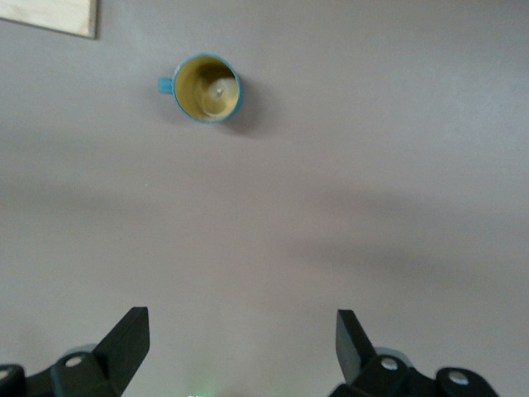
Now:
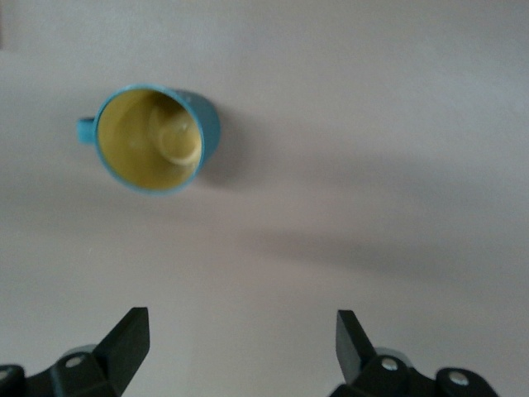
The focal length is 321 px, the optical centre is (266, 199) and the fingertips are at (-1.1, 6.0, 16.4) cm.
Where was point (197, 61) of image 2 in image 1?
[229, 47]
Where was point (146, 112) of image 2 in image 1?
[195, 79]
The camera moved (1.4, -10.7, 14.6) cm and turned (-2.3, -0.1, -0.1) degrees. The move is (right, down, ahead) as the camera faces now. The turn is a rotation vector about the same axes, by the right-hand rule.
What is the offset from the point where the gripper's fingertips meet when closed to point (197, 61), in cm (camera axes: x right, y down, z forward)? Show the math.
In image 1: (229, 47)
Lens distortion: small
Without the rotation = (229, 47) rotated by (2.3, 0.1, 0.1) degrees = (229, 31)
Parallax in x = 229 - 197 = 32 px
Pixels from centre = 229 - 266 = -37 px
Depth = (focal length · move right - pixels from centre · move ahead) / parallax = (321 · 1.4 - (-37) · 14.6) / 32 = (449.4 - (-540.2)) / 32 = 989.6 / 32 = 30.9 cm
Right of the camera = (x - centre x) · depth / focal length = (197 - 266) · 30.9 / 321 = -6.6 cm
Down from the camera = (y - centre y) · depth / focal length = (61 - 199) · 30.9 / 321 = -13.3 cm
From the fingertips = (right, down, depth) - fingertips = (-6.6, -13.3, 30.9) - (-1.1, 6.0, 16.4) = (-5.5, -19.3, 14.5) cm
If I closed now, would that point be between the fingertips? no
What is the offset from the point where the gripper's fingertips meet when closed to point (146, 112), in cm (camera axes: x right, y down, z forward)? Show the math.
In image 1: (195, 79)
Lens distortion: small
Without the rotation = (195, 79) rotated by (2.3, 0.1, 0.1) degrees = (195, 64)
Parallax in x = 195 - 146 = 49 px
Pixels from centre = 195 - 266 = -71 px
Depth = (focal length · move right - pixels from centre · move ahead) / parallax = (321 · 1.4 - (-71) · 14.6) / 49 = (449.4 - (-1036.6)) / 49 = 1486 / 49 = 30.3 cm
Right of the camera ≈ -11.4 cm
Down from the camera ≈ -8.4 cm
From the fingertips = (right, down, depth) - fingertips = (-11.4, -8.4, 30.3) - (-1.1, 6.0, 16.4) = (-10.3, -14.4, 13.9) cm
If I closed now, would that point be between the fingertips? no
